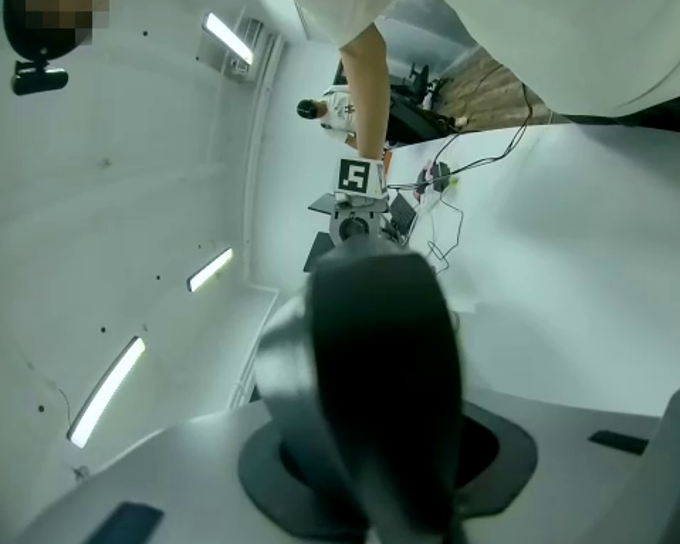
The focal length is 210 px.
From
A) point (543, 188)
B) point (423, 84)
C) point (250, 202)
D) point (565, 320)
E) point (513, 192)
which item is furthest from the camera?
point (250, 202)

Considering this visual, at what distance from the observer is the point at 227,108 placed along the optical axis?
3.11m

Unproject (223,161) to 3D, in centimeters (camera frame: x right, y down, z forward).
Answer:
(-217.3, -198.8, 355.5)

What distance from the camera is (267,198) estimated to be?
4088 millimetres

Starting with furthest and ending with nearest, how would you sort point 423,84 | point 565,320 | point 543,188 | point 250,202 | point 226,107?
point 250,202 → point 226,107 → point 423,84 → point 543,188 → point 565,320

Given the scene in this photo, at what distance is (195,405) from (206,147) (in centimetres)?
383.9

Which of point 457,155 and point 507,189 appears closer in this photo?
point 507,189

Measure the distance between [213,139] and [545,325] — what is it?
444.7cm

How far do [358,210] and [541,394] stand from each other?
44.6 centimetres

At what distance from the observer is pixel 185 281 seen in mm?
3262

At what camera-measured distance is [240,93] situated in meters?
3.19

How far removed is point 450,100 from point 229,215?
4.47 metres

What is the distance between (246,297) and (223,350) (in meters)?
1.46

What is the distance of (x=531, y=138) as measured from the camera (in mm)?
301

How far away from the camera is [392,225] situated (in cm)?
120.2

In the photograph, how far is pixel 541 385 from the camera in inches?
8.50

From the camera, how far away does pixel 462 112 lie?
213.7cm

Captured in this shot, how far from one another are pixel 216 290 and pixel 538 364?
15.936 feet

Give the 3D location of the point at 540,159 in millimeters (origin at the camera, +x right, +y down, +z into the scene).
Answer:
(379, -226, 280)

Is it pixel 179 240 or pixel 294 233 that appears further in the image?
pixel 294 233

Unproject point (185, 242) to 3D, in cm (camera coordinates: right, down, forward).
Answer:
(-248.8, -46.9, 316.6)

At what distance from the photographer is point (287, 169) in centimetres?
378.7

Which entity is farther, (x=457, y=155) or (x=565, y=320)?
(x=457, y=155)
